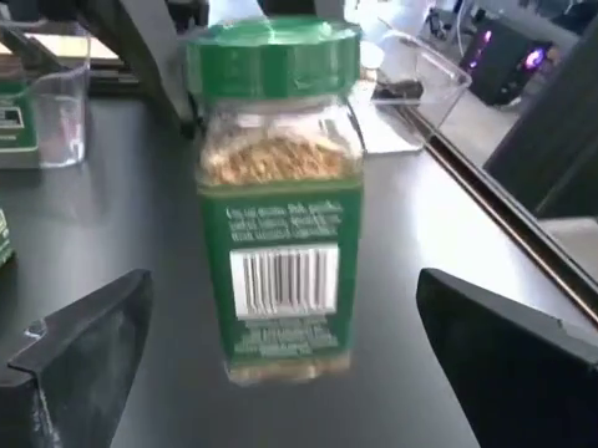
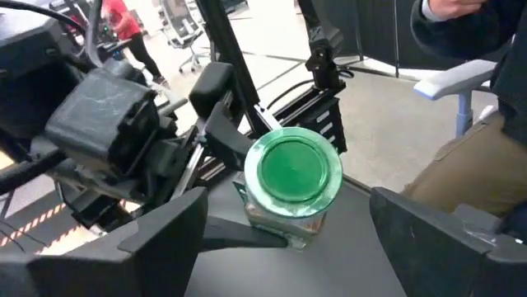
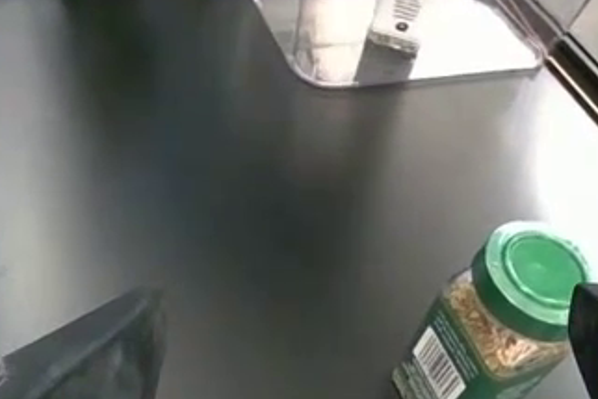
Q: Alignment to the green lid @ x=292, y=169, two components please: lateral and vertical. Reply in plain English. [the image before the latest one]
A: Slide 2 millimetres to the right and 7 millimetres up.
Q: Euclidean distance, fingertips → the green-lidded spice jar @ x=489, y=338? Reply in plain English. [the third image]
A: I estimate 118 millimetres.
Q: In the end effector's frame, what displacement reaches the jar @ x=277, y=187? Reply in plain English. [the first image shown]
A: Looks like 5 millimetres to the left, 30 millimetres up and 4 millimetres back.
